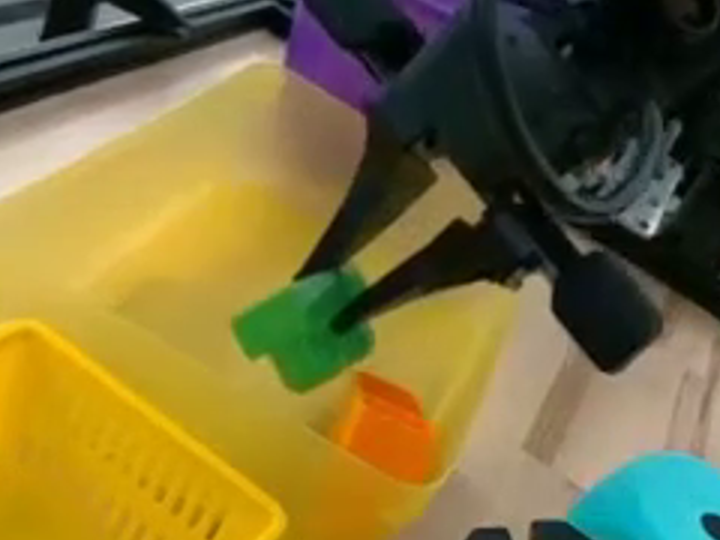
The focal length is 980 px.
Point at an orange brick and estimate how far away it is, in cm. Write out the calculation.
Position in the image: (385, 430)
Opposite edges: (343, 409), (443, 450)
Size in the image = sqrt((443 - 343)^2 + (450 - 409)^2) = 108 px
Actual size: about 4.1 cm
Distance from the camera = focal length * actual size / size in the image = 980 * 4.1 / 108 = 37.2 cm
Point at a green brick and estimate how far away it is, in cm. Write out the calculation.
Position in the image: (310, 328)
Opposite edges: (287, 285), (333, 377)
Size in the image = sqrt((333 - 287)^2 + (377 - 285)^2) = 103 px
Actual size: about 4.0 cm
Distance from the camera = focal length * actual size / size in the image = 980 * 4.0 / 103 = 38.1 cm
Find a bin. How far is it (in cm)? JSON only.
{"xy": [112, 223], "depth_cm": 43.6}
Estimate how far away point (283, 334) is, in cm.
38.1
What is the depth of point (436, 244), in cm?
37.1
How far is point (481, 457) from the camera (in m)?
0.47
